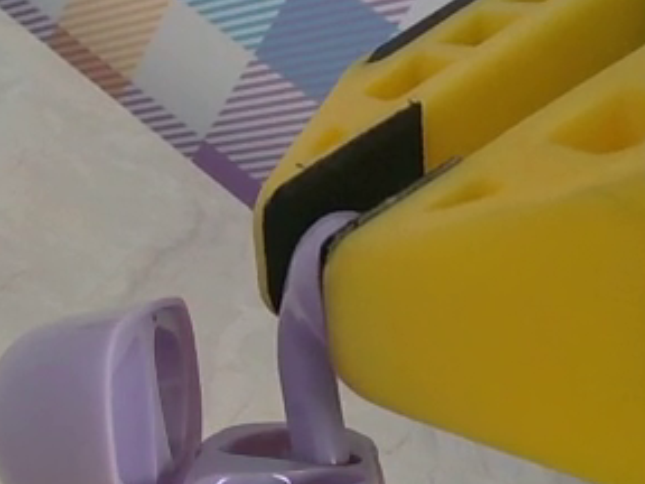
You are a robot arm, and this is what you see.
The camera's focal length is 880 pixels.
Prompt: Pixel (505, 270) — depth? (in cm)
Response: 7.3 centimetres

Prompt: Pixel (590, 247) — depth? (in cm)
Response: 7.0 centimetres

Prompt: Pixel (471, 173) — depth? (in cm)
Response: 7.9 centimetres

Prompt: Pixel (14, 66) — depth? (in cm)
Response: 65.8 centimetres

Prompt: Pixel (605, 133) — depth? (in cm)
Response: 8.1 centimetres

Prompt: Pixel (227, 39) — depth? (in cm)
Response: 74.3 centimetres

